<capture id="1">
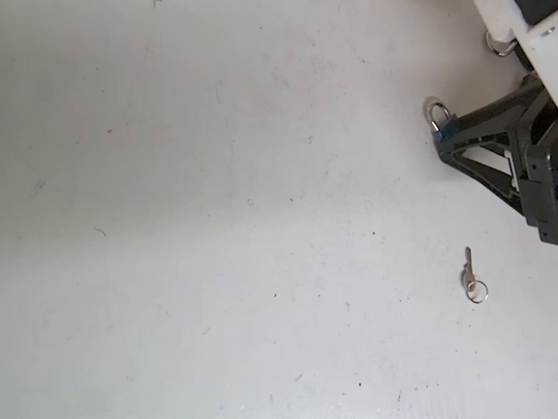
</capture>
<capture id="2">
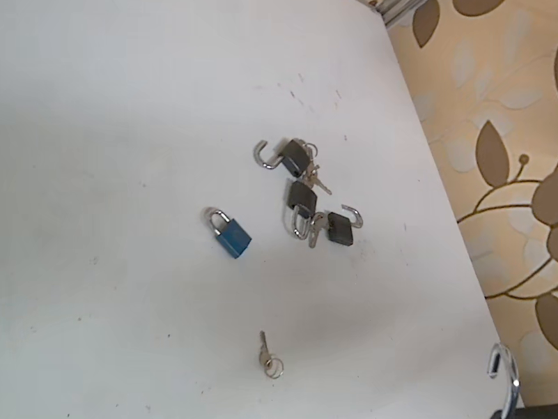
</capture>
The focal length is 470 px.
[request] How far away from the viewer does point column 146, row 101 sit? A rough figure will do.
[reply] Somewhere near 42 cm.
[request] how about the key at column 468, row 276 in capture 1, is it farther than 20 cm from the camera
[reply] Yes
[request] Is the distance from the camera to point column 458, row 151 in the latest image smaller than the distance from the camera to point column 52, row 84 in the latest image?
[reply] No
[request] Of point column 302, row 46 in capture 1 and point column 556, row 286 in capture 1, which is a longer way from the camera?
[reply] Point column 556, row 286 in capture 1 is further.
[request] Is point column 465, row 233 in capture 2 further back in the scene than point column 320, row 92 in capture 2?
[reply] Yes
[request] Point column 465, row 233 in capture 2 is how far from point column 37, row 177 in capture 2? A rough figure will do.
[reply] Roughly 68 cm.
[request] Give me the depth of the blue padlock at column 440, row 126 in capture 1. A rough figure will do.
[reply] Roughly 32 cm from the viewpoint.
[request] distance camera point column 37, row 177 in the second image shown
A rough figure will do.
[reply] Looks like 35 cm.
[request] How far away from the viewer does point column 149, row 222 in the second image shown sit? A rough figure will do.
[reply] Roughly 38 cm from the viewpoint.
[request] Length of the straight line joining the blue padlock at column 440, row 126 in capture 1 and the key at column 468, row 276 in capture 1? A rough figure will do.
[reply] It comes to 10 cm.
